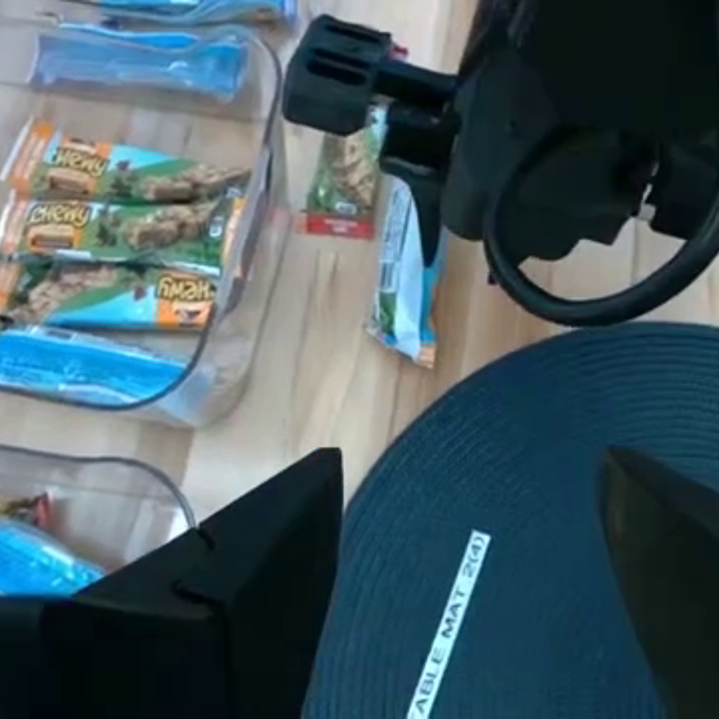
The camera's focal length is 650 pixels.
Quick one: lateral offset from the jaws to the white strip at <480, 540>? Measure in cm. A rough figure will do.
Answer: 2 cm right
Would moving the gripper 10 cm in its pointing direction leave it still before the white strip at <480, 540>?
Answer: yes
